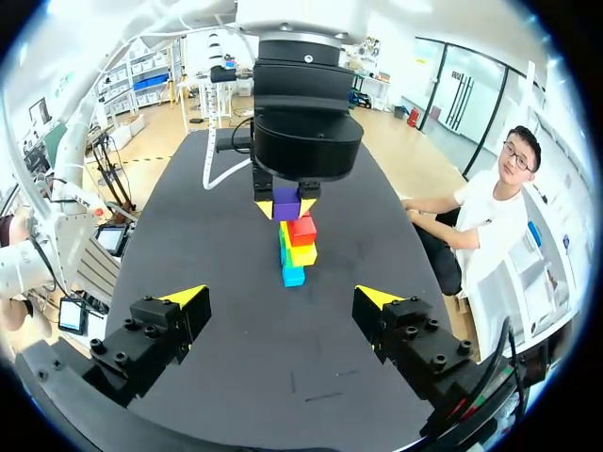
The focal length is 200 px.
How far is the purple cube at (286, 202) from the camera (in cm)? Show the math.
True size ≈ 4.2 cm
Opposite edges: (286, 187), (286, 220)
Size in the image = 220 - 187 = 33 px
Distance from the camera = focal length · true size / size in the image = 200 · 4.2 / 33 = 25.5 cm
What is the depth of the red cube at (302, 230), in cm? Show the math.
True size ≈ 3.3 cm
Opposite edges: (290, 234), (314, 228)
Size in the image = √((314 - 290)² + (234 - 228)²) = 25 px
Distance from the camera = focal length · true size / size in the image = 200 · 3.3 / 25 = 26.4 cm
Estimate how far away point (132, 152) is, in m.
1.87
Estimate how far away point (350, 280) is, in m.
0.34
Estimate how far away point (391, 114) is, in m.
3.56
